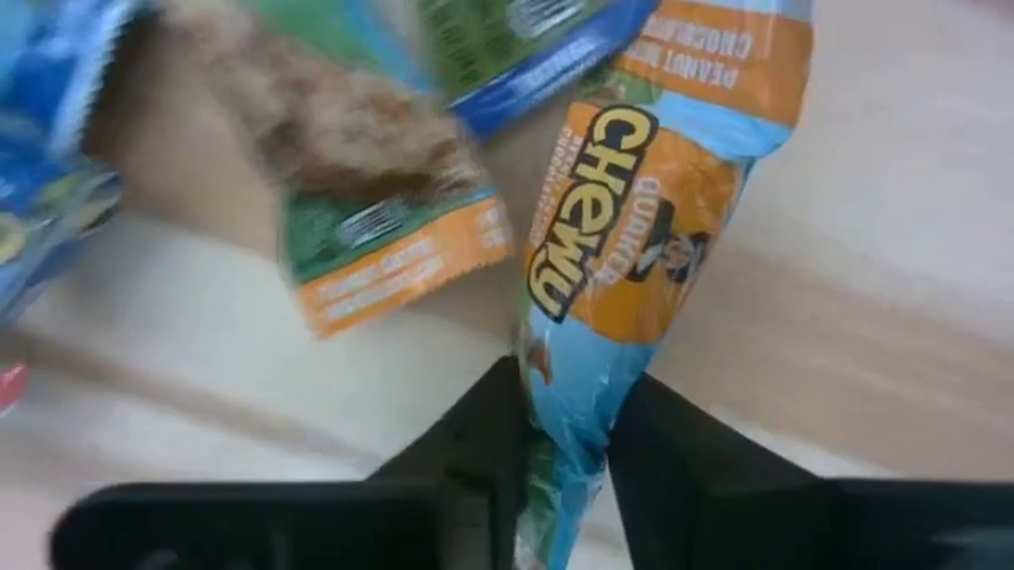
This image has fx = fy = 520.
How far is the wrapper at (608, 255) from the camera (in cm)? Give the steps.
Real span ≈ 2.8 cm
Endpoints: (534, 217), (686, 295)
Apparent span = √((686 - 534)² + (295 - 217)²) = 171 px
Depth = focal length × real span / apparent span = 520 × 2.8 / 171 = 8.5 cm
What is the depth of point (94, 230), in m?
0.099
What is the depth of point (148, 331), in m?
0.114
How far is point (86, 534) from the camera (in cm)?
3.6
